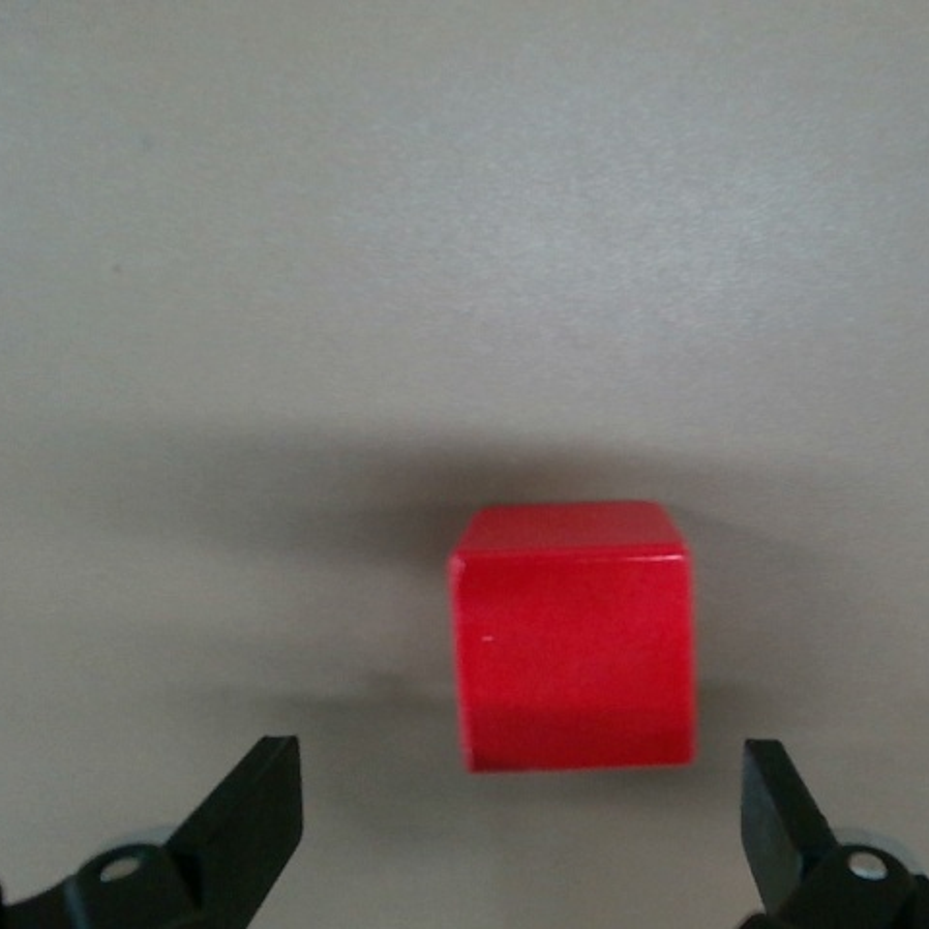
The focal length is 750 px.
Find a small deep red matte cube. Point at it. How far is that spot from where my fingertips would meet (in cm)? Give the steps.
Where the fingertips would meet: at (524, 756), depth: about 16.4 cm
Small deep red matte cube: at (571, 591), depth: about 14.2 cm
Forward = object depth - fingertip depth = 14.2 - 16.4 = -2.2 cm
Right of the fingertips: about 1.0 cm
Down from the fingertips: about -4.0 cm
Distance = sqrt(forward^2 + right^2 + down^2) = sqrt((-2.2)^2 + 1.0^2 + (-4.0)^2) = 4.7 cm
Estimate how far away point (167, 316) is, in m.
0.185
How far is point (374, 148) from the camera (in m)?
0.179
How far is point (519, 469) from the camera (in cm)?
19.3
